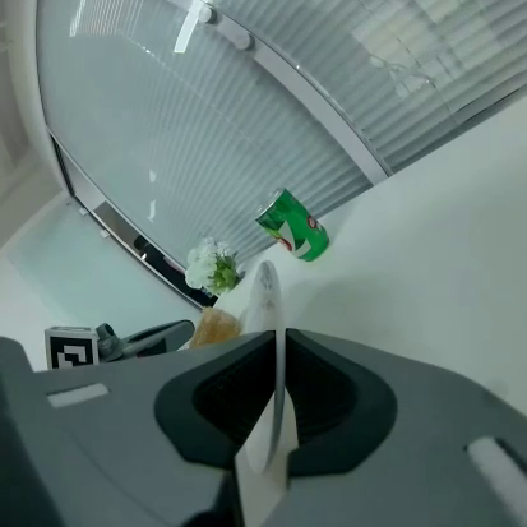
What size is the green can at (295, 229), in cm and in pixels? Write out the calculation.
True span ≈ 11.0 cm
Opposite edges: (266, 200), (320, 254)
Apparent span = √((320 − 266)² + (254 − 200)²) = 76 px
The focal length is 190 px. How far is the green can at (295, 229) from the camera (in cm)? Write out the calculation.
Distance from the camera = focal length × true span / apparent span = 190 × 11.0 / 76 = 27.5 cm
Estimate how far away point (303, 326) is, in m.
0.212
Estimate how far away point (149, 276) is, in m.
1.656
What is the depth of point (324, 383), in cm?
7.3
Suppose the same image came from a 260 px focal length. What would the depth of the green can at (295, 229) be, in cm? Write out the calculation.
Distance from the camera = focal length × true span / apparent span = 260 × 11.0 / 76 = 37.6 cm
